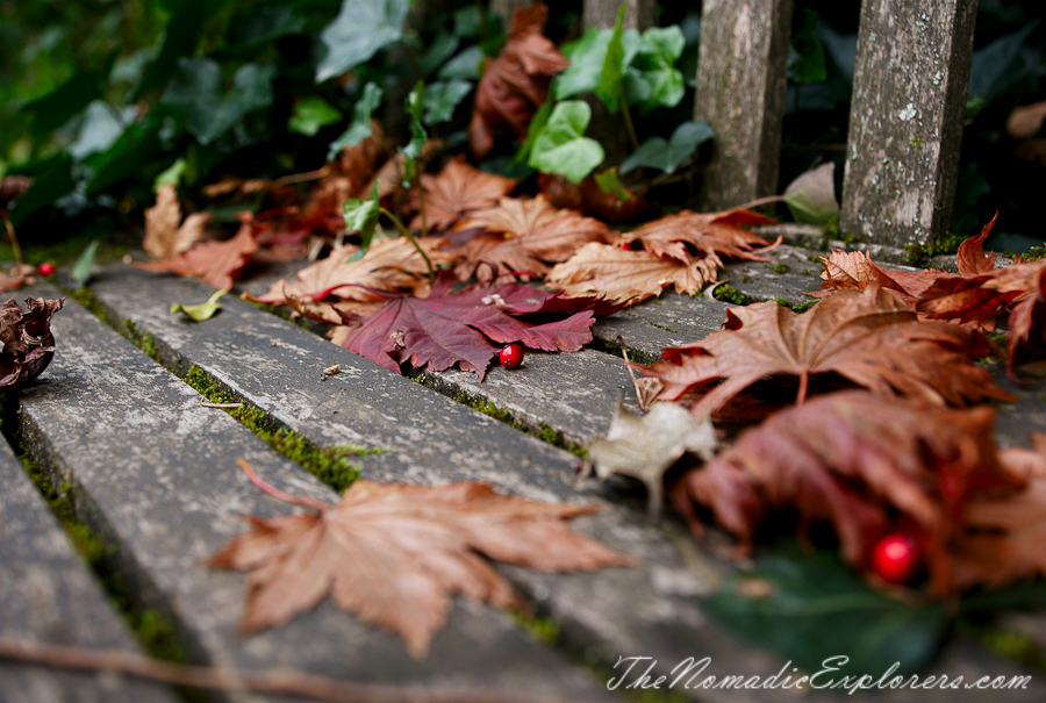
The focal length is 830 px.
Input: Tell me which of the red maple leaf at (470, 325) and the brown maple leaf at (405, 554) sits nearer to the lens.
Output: the brown maple leaf
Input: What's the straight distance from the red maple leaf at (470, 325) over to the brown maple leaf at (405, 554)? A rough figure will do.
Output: approx. 0.14 meters
